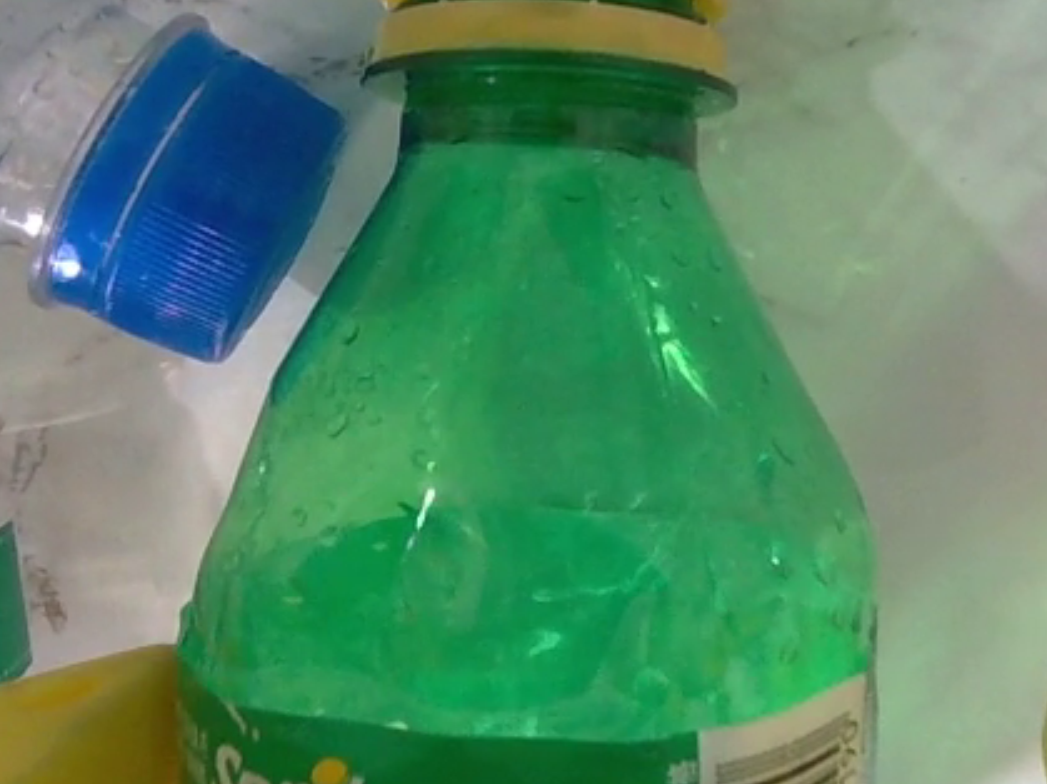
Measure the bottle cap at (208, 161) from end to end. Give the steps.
Real size ~ 2.9 cm
Opposite edges: (120, 327), (259, 65)
Apparent size = sqrt((259 - 120)**2 + (327 - 65)**2) = 297 px
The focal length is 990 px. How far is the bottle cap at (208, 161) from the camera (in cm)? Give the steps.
Distance = focal length * real size / apparent size = 990 * 2.9 / 297 = 9.7 cm
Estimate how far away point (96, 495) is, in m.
0.131
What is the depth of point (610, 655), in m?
0.067
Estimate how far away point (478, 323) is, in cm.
7.5
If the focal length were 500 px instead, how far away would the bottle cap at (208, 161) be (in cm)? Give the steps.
Distance = focal length * real size / apparent size = 500 * 2.9 / 297 = 4.9 cm
